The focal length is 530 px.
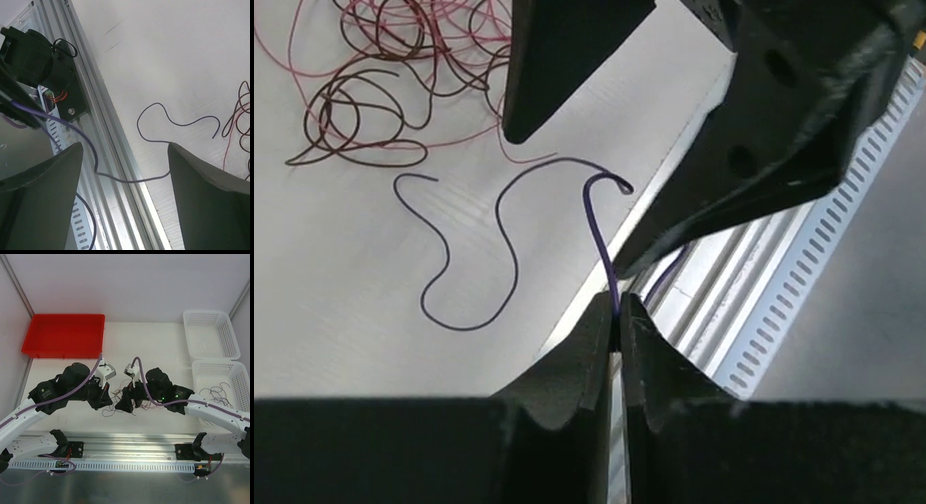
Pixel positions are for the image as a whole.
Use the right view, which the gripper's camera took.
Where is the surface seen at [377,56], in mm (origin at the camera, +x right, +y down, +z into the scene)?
(-140, -127, 346)

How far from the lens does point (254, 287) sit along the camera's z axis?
33.5 cm

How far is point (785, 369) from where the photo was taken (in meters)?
0.436

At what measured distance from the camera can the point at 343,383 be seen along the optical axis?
13.72 inches

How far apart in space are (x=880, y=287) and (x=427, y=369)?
387 millimetres

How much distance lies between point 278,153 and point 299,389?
150mm

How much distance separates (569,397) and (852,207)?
0.441 m

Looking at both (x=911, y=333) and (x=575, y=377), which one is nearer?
(x=575, y=377)

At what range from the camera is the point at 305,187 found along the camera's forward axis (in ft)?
1.117

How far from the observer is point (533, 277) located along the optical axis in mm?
379

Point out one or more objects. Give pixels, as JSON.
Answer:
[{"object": "single purple cable", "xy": [504, 228]}]

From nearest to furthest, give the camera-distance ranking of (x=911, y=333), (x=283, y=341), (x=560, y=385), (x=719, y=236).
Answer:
(x=560, y=385)
(x=283, y=341)
(x=719, y=236)
(x=911, y=333)

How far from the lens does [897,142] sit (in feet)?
1.508

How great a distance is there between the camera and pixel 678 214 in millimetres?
139

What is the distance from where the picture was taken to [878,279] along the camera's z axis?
0.460 metres

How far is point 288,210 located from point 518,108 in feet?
0.758

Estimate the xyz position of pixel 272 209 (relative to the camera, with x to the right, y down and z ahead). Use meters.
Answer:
(-0.200, -0.026, 0.336)

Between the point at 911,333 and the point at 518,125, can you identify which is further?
the point at 911,333
